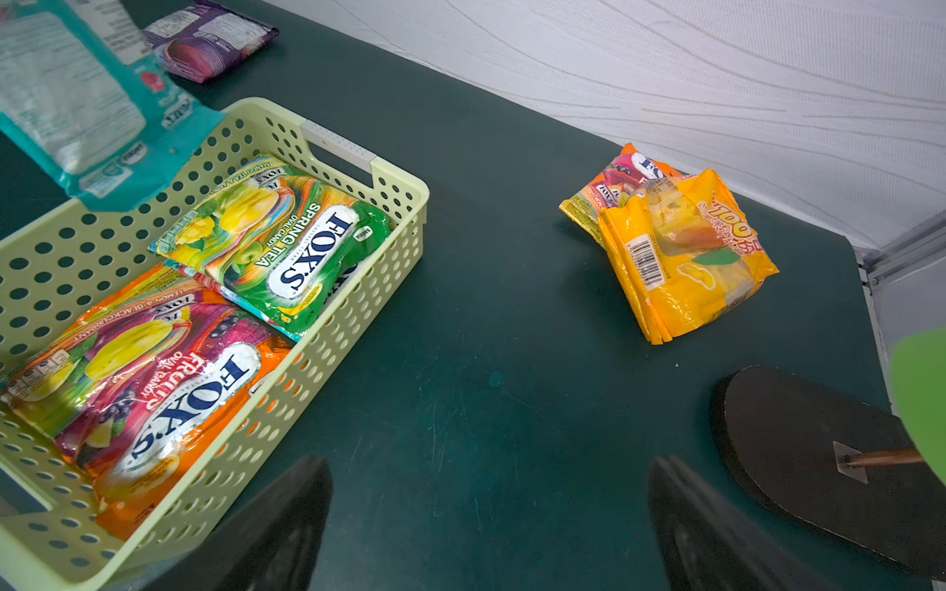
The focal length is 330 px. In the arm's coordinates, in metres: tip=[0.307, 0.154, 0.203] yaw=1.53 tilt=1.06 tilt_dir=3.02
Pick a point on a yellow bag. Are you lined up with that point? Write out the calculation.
Yellow bag: at (685, 255)
Spot straight below the gripper: (449, 507)
Gap right in the picture ~ 0.217 m
Gap up in the picture ~ 0.200 m
Picture right, in the arm's axes = (cos(yaw), sin(yaw)) = (cos(1.53), sin(1.53)) = (0.041, 0.999)
Picture up, in the arm's axes = (-sin(yaw), cos(yaw)) = (-0.999, 0.041)
Move = gap right * picture right + gap up * picture up = 0.217 * (0.041, 0.999) + 0.200 * (-0.999, 0.041) = (-0.191, 0.225) m
Target = tip + move = (0.307, 0.154) + (-0.191, 0.225) = (0.116, 0.379) m
Distance to move = sqrt((-0.191)**2 + 0.225**2) = 0.295 m
Lined up (within 0.02 m)? 0.295 >= 0.02, so no
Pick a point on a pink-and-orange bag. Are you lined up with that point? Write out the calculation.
Pink-and-orange bag: at (153, 389)
Spot straight below the gripper: (449, 507)
Gap right in the picture ~ -0.218 m
Gap up in the picture ~ 0.062 m
Picture right, in the arm's axes = (cos(yaw), sin(yaw)) = (cos(1.53), sin(1.53)) = (0.041, 0.999)
Picture up, in the arm's axes = (-sin(yaw), cos(yaw)) = (-0.999, 0.041)
Move = gap right * picture right + gap up * picture up = -0.218 * (0.041, 0.999) + 0.062 * (-0.999, 0.041) = (-0.071, -0.215) m
Target = tip + move = (0.307, 0.154) + (-0.071, -0.215) = (0.236, -0.061) m
Distance to move = sqrt((-0.071)**2 + (-0.215)**2) = 0.226 m
Lined up (within 0.02 m)? 0.226 >= 0.02, so no
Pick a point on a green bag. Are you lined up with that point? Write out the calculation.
Green bag: at (287, 239)
Spot straight below the gripper: (449, 507)
Gap right in the picture ~ -0.160 m
Gap up in the picture ~ 0.187 m
Picture right, in the arm's axes = (cos(yaw), sin(yaw)) = (cos(1.53), sin(1.53)) = (0.041, 0.999)
Picture up, in the arm's axes = (-sin(yaw), cos(yaw)) = (-0.999, 0.041)
Move = gap right * picture right + gap up * picture up = -0.160 * (0.041, 0.999) + 0.187 * (-0.999, 0.041) = (-0.193, -0.152) m
Target = tip + move = (0.307, 0.154) + (-0.193, -0.152) = (0.114, 0.002) m
Distance to move = sqrt((-0.193)**2 + (-0.152)**2) = 0.246 m
Lined up (within 0.02 m)? 0.246 >= 0.02, so no
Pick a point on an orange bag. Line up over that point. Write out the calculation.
Orange bag: at (619, 176)
Spot straight below the gripper: (449, 507)
Gap right in the picture ~ 0.190 m
Gap up in the picture ~ 0.334 m
Picture right, in the arm's axes = (cos(yaw), sin(yaw)) = (cos(1.53), sin(1.53)) = (0.041, 0.999)
Picture up, in the arm's axes = (-sin(yaw), cos(yaw)) = (-0.999, 0.041)
Move = gap right * picture right + gap up * picture up = 0.190 * (0.041, 0.999) + 0.334 * (-0.999, 0.041) = (-0.326, 0.204) m
Target = tip + move = (0.307, 0.154) + (-0.326, 0.204) = (-0.019, 0.358) m
Distance to move = sqrt((-0.326)**2 + 0.204**2) = 0.385 m
Already lined up (within 0.02 m)? 0.385 >= 0.02, so no
